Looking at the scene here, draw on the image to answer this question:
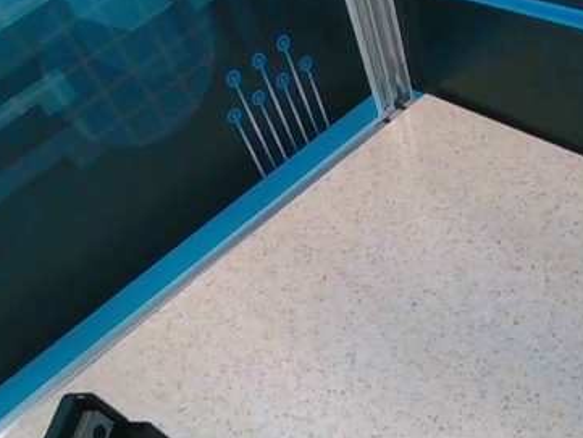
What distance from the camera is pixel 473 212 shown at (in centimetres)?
64.8

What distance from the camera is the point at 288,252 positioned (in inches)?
27.33

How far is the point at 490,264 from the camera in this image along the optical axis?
1.956 feet

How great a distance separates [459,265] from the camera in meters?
0.61

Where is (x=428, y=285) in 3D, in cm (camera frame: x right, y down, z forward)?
(13.3, 6.4, 60.3)

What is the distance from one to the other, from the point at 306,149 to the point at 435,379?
39.0 centimetres

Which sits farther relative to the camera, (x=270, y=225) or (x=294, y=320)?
(x=270, y=225)

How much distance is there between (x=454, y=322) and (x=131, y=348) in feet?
1.11

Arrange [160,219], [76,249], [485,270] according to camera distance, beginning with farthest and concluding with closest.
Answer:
[160,219], [76,249], [485,270]

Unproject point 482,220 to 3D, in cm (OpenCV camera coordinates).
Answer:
(19.4, 0.2, 63.7)

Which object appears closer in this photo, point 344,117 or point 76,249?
point 76,249

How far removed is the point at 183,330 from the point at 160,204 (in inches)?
6.21

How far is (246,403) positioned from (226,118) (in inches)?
13.16

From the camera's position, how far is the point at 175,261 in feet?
2.49

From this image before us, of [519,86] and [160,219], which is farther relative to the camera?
[160,219]

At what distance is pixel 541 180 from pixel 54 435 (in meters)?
0.58

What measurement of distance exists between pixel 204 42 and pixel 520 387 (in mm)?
467

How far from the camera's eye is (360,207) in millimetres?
708

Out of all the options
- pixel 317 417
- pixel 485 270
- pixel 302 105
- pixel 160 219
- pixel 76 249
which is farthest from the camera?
pixel 302 105

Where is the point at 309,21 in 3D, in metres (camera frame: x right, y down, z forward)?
(0.022, -0.228, 0.760)

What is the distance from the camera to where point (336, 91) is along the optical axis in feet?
2.72

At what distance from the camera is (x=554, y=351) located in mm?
511

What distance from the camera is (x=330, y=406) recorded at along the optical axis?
1.784ft
